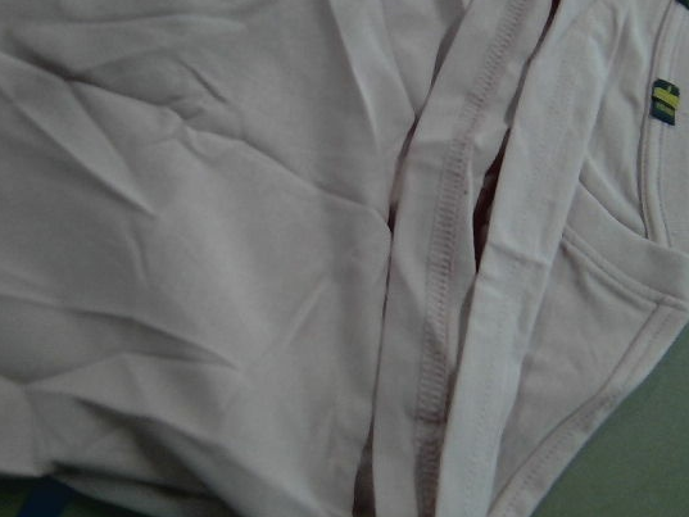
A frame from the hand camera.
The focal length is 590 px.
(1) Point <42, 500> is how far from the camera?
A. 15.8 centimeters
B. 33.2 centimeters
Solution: A. 15.8 centimeters
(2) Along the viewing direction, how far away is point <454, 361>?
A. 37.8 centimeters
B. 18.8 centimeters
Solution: B. 18.8 centimeters
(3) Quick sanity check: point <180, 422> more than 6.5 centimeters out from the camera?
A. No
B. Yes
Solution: B. Yes
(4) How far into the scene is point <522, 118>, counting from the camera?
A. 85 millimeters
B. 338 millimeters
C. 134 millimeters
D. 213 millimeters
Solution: D. 213 millimeters
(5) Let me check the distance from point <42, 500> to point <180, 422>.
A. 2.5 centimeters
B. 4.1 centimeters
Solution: B. 4.1 centimeters
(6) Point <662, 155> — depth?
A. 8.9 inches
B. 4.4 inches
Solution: A. 8.9 inches
